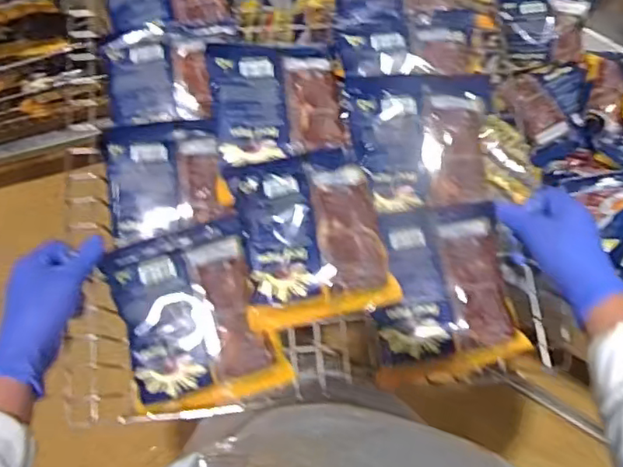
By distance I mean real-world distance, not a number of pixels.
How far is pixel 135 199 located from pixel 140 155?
0.04m

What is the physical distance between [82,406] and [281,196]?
263 millimetres

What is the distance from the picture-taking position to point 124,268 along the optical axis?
57.2cm

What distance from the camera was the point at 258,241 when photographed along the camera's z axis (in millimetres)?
588

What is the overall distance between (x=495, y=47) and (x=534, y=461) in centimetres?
90.8

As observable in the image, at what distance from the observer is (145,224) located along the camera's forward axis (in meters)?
0.58

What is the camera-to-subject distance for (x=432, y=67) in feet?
2.00

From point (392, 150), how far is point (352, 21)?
0.16 metres

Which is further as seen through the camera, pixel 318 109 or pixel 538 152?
pixel 538 152

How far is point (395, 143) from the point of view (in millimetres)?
612

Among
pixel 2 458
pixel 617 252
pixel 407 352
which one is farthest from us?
pixel 617 252

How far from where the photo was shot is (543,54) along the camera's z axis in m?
0.87

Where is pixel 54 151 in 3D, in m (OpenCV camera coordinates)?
(-0.609, -0.194, 1.413)

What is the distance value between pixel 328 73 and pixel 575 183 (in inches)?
16.75

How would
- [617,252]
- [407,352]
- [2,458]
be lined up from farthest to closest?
[617,252] → [407,352] → [2,458]

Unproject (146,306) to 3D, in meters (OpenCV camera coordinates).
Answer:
(-0.156, 0.069, 0.572)

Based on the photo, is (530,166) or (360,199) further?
(530,166)

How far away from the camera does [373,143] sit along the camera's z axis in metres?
0.61

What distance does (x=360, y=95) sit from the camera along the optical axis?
2.055 feet

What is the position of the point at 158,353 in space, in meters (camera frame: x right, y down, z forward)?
(-0.141, 0.110, 0.558)

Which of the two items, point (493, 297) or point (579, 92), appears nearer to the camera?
point (493, 297)

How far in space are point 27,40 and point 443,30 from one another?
70.6 centimetres

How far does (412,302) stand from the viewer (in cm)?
58.7
